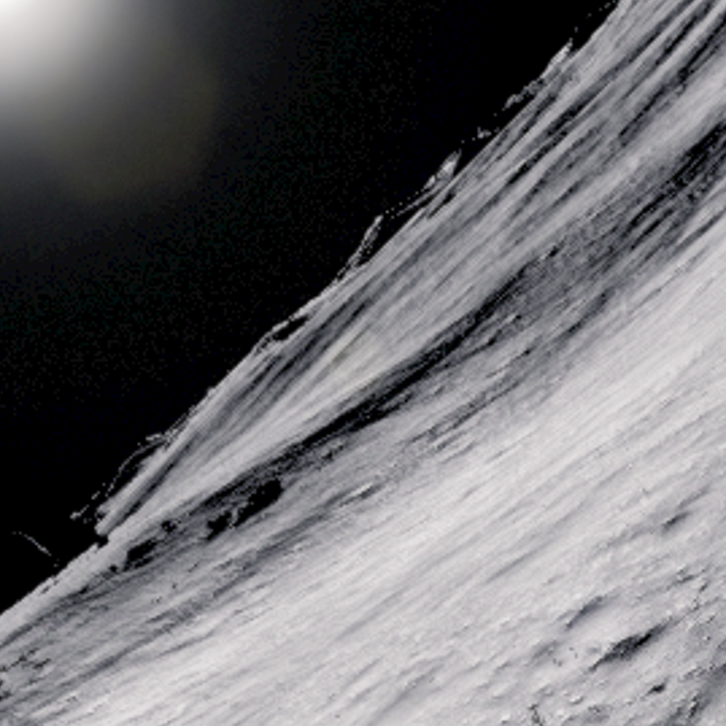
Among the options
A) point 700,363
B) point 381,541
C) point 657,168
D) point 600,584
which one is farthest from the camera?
point 657,168

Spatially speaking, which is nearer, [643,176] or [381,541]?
[381,541]

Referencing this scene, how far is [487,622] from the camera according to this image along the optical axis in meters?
8.68

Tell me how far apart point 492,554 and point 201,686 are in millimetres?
9723

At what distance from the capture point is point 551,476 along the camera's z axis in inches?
557

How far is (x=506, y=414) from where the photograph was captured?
30076 mm

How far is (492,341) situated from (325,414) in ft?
50.5

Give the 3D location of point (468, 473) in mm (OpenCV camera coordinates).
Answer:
(3001, 3126, 23560)

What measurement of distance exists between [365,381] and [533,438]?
116ft

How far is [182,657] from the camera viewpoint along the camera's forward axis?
24562mm

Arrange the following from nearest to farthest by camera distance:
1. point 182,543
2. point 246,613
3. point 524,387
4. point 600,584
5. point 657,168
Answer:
point 600,584, point 246,613, point 524,387, point 182,543, point 657,168

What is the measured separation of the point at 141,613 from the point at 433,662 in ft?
95.4

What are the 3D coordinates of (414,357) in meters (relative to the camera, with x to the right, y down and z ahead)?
(3.36, -0.12, 52.85)

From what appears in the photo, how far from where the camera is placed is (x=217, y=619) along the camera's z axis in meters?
27.2

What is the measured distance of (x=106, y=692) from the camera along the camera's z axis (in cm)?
2567

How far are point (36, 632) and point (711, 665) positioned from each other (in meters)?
42.7

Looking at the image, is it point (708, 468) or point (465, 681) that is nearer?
point (465, 681)

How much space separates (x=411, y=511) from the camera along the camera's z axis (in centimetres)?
2392

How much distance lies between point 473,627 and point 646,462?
3.20m

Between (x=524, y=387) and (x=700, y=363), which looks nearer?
(x=700, y=363)

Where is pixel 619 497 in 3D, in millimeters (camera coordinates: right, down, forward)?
(3023, 1589, 9710)

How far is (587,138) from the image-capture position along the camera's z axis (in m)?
81.4

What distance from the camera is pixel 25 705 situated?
30.3 m
